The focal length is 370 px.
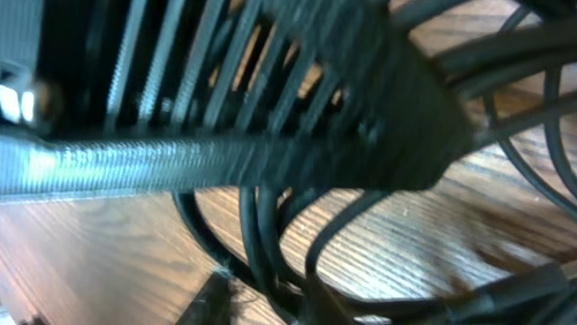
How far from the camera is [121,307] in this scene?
0.32m

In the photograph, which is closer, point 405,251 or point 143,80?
point 143,80

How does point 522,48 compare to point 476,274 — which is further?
point 476,274

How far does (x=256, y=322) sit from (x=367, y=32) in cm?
21.3

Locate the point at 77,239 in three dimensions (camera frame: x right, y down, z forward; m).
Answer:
(-0.206, 0.075, 0.357)

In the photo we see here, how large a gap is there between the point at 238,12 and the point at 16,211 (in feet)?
1.71

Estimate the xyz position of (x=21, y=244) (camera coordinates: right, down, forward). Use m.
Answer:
(-0.332, 0.103, 0.450)

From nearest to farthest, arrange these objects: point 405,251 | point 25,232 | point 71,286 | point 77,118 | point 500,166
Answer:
point 77,118, point 500,166, point 405,251, point 71,286, point 25,232

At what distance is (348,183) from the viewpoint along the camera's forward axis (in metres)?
0.06

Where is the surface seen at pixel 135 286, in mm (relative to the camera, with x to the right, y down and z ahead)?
(-126, 102, 304)

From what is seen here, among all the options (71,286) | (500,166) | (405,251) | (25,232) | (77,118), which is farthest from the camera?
(25,232)

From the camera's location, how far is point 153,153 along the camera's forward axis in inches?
2.12

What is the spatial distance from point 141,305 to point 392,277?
0.724 feet

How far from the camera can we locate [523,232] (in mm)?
143

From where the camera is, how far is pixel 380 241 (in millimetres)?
176

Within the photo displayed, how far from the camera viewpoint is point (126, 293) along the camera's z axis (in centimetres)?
31.4

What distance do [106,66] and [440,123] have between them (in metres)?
0.05

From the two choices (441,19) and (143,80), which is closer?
(143,80)

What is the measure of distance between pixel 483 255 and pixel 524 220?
0.02 m

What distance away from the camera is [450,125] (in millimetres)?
58

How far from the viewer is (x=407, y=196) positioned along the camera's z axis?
16.6cm

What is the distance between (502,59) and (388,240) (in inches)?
4.79

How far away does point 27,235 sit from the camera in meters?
0.43
